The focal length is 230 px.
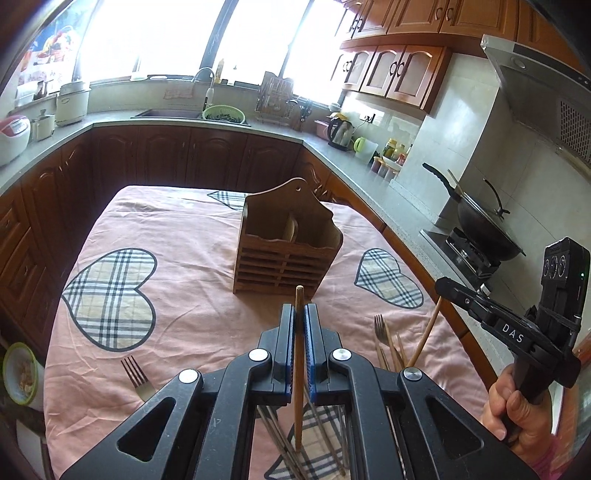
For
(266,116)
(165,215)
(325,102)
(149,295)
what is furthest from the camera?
(325,102)

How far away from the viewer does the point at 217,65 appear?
1252 millimetres

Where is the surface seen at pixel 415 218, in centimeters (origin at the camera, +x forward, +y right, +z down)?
(82.4, 46.8, -13.7)

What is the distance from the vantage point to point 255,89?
4.783ft

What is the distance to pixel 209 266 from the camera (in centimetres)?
37.6

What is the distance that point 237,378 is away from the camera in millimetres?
62

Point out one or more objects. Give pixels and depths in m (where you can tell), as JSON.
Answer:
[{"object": "shiny metal fork", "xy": [136, 376], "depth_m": 0.193}, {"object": "slatted wooden caddy", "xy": [286, 251], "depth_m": 0.321}, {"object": "smooth wooden chopstick", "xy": [298, 354]}, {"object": "tablecloth", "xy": [184, 280], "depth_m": 0.336}]

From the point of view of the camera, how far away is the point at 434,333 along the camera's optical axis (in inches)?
16.08

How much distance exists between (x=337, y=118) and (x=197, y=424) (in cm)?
171.5

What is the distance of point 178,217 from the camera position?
451 millimetres

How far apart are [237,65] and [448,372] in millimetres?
2135

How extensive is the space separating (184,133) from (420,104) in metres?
1.289

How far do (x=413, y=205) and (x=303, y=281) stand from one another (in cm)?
84.8

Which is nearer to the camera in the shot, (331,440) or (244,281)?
(331,440)

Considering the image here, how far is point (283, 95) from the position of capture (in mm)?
1434

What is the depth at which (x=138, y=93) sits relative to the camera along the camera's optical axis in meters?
1.117

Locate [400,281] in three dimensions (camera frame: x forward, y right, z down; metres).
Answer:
(0.519, 0.249, 0.072)

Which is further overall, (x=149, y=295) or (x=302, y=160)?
(x=302, y=160)
